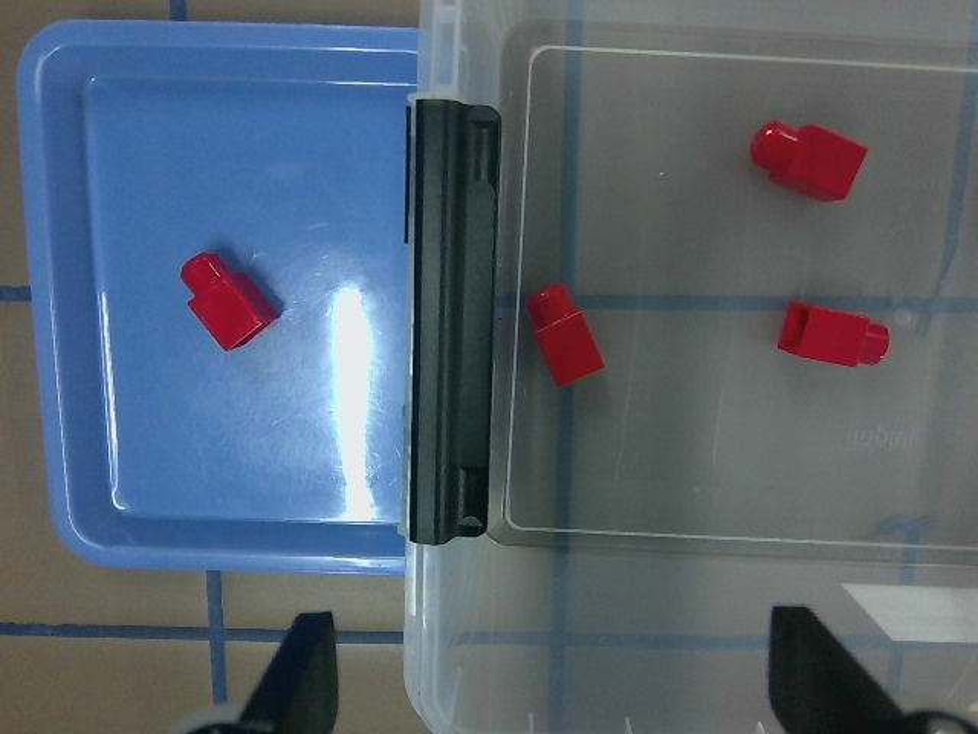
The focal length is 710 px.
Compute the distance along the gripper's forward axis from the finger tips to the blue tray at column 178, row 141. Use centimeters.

29.5 cm

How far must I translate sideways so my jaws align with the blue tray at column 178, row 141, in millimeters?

left by 209 mm

